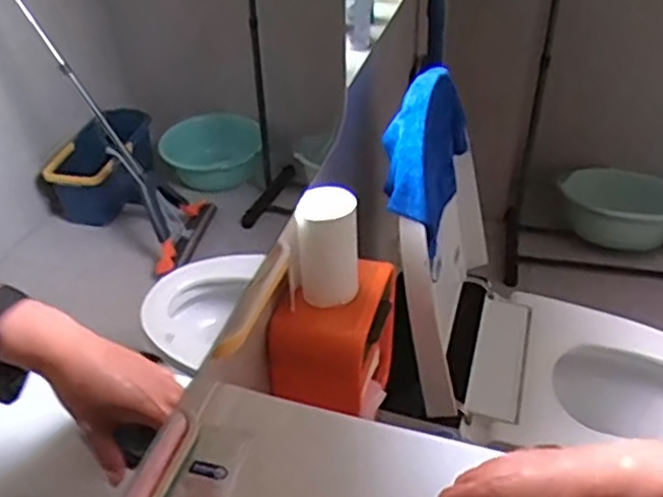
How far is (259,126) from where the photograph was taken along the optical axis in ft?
7.921

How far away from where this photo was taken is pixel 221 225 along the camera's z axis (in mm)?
2306

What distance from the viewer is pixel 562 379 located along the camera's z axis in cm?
137.0

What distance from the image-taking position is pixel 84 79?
100.48 inches

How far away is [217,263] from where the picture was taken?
1.434 meters

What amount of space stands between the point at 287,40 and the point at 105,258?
3.046ft

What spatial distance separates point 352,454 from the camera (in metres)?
0.634

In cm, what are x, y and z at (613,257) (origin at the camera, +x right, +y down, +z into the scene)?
(82.5, 2.5, 205.6)

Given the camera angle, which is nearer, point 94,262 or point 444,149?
point 444,149

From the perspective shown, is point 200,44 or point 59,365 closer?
point 59,365

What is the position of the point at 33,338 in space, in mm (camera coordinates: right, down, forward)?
(-230, 69, 545)

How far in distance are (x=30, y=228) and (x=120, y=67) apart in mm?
655

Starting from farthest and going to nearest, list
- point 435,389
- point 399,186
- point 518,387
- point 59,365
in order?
1. point 518,387
2. point 435,389
3. point 399,186
4. point 59,365

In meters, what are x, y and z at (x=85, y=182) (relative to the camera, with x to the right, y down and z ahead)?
(-0.770, -0.208, 2.203)

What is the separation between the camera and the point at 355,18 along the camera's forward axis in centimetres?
107.7

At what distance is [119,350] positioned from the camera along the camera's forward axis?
0.585m

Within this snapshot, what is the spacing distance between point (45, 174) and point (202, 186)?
0.529 meters

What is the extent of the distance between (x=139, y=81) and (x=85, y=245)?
2.037 ft

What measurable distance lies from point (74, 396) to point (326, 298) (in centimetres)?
35.1

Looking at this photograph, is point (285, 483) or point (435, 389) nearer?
point (285, 483)

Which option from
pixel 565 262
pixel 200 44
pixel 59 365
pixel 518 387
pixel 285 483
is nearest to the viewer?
pixel 59 365

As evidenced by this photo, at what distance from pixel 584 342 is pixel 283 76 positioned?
1303 mm

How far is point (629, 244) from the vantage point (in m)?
2.060
